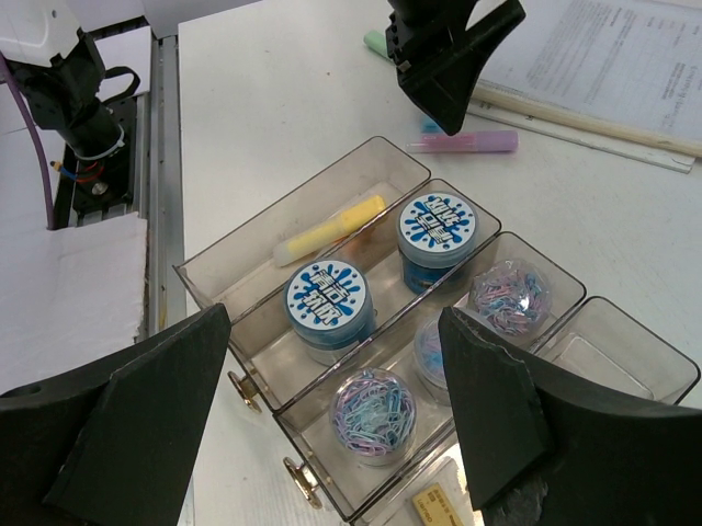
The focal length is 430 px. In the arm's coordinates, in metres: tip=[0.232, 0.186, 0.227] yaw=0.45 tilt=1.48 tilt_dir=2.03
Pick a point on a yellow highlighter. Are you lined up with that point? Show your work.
Yellow highlighter: pixel (347, 221)
Spot straight below the gripper: (368, 430)
Error right in the picture ~ -0.017 m
Error up in the picture ~ 0.187 m
Picture right, in the arm's axes = (cos(yaw), sin(yaw)) = (cos(0.45), sin(0.45)) = (0.900, 0.435)
Picture up, in the arm's axes = (-sin(yaw), cos(yaw)) = (-0.435, 0.900)
Move = error right * picture right + error up * picture up = -0.017 * (0.900, 0.435) + 0.187 * (-0.435, 0.900) = (-0.097, 0.161) m
New position = tip + move = (0.232, 0.186) + (-0.097, 0.161) = (0.135, 0.347) m
Length of the move = sqrt((-0.097)**2 + 0.161**2) = 0.188 m
Lined up (within 0.02 m)? 0.188 >= 0.02, so no
